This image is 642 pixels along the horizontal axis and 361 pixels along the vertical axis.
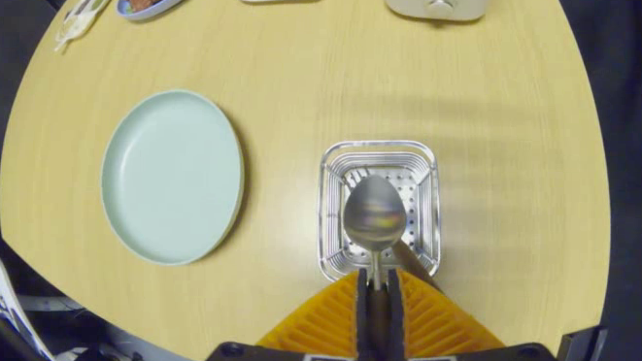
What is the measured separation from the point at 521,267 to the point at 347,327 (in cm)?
23.3

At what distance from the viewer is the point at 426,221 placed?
0.882ft

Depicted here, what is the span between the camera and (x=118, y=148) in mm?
337

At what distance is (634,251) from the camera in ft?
1.284

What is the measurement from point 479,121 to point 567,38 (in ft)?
0.672

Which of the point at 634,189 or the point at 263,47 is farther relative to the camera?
the point at 634,189

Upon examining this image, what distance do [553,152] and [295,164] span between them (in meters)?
0.267

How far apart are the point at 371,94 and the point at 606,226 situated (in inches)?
12.24

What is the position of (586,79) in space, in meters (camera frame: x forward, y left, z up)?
(0.255, -0.313, 0.131)

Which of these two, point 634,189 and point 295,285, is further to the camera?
point 634,189

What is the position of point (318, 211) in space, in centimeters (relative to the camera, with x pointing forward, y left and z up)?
(29.7, 0.3, -3.3)

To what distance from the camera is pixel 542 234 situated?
0.244 meters

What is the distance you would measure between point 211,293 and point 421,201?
245mm

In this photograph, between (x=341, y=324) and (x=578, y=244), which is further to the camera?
(x=578, y=244)

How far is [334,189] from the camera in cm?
29.6

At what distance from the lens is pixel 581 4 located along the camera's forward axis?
42.4 cm

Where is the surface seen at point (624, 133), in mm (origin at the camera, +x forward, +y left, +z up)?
(439, -659, 92)

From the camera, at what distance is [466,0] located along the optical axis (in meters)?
0.244

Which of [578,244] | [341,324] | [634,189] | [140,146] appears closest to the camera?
[341,324]

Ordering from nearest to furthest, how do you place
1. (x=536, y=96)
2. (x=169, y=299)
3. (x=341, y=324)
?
1. (x=341, y=324)
2. (x=536, y=96)
3. (x=169, y=299)

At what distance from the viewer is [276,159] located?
0.315 metres

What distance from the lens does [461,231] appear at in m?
0.263

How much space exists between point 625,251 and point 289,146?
2.330ft
